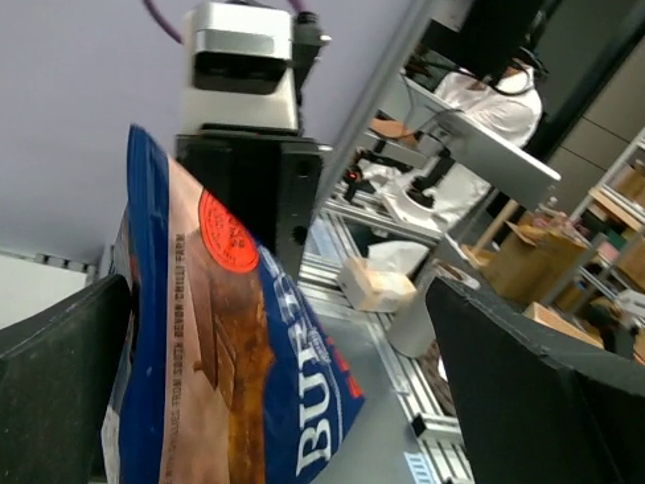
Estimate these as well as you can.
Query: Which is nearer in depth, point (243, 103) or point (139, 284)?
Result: The closer one is point (139, 284).
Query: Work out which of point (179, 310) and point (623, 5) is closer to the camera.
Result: Closer: point (179, 310)
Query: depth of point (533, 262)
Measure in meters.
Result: Maybe 3.753 meters.
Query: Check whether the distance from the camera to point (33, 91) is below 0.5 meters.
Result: no
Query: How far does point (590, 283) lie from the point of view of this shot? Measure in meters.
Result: Looks like 3.856 meters.
